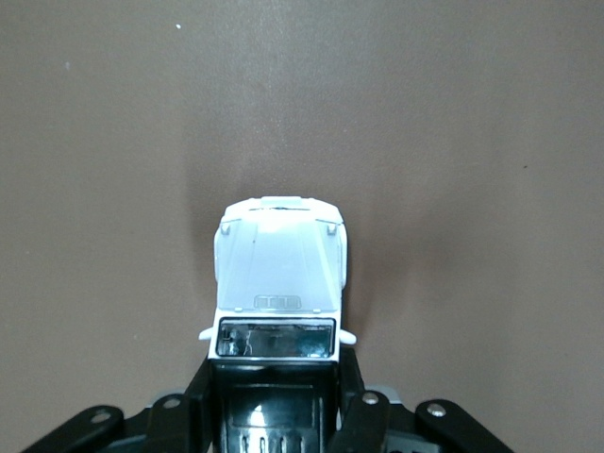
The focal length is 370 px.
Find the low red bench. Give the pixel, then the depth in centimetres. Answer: No low red bench in view, so I can't say.
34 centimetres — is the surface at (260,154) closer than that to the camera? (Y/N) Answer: Y.
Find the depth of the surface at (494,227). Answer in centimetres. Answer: The surface at (494,227) sits about 16.1 centimetres away.
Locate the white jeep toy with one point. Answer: (280,284)
